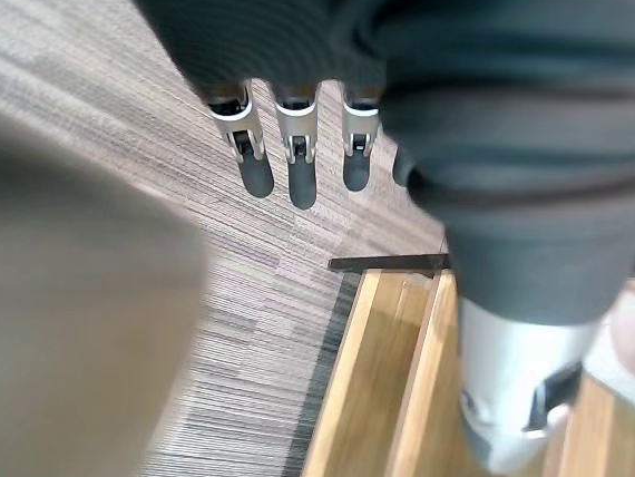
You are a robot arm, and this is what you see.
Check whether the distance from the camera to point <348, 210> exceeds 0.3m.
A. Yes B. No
A.
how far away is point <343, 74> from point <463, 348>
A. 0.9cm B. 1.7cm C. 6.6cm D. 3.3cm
C.
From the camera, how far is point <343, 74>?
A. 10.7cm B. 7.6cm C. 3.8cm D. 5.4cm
B.
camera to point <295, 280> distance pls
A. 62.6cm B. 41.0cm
A.
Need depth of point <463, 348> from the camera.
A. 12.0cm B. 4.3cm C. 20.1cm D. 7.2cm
D.
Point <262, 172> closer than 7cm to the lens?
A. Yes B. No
B.
